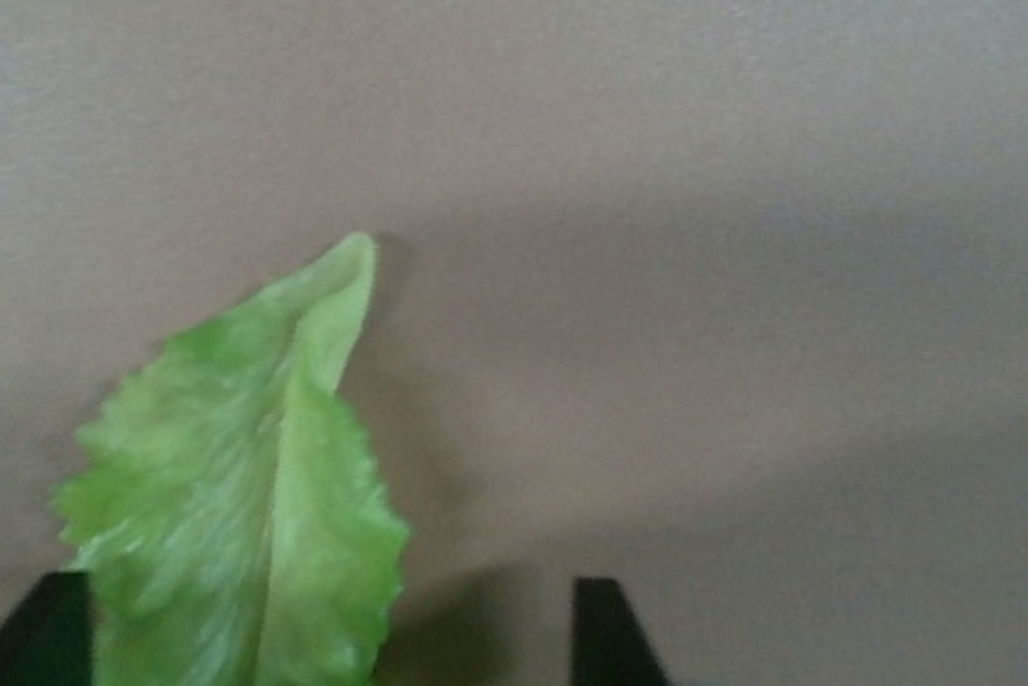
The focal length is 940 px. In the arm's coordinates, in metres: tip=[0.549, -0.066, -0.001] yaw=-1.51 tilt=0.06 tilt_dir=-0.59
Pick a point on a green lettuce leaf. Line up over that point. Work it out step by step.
Green lettuce leaf: pixel (237, 533)
Where the gripper would land: (339, 610)
Error right in the image ≈ -0.015 m
Error up in the image ≈ 0.021 m
Image right, in the arm's axes = (cos(yaw), sin(yaw)) = (cos(-1.51), sin(-1.51)) = (0.061, -0.998)
Image up, in the arm's axes = (-sin(yaw), cos(yaw)) = (0.998, 0.061)
Move = error right · image right + error up · image up = -0.015 · (0.061, -0.998) + 0.021 · (0.998, 0.061) = (0.020, 0.016) m
Goal = tip + move = (0.549, -0.066) + (0.020, 0.016) = (0.569, -0.050) m
Length of the move = √(0.020² + 0.016²) = 0.026 m
Lined up before moving (within 0.02 m)? 0.026 ≥ 0.02, so no
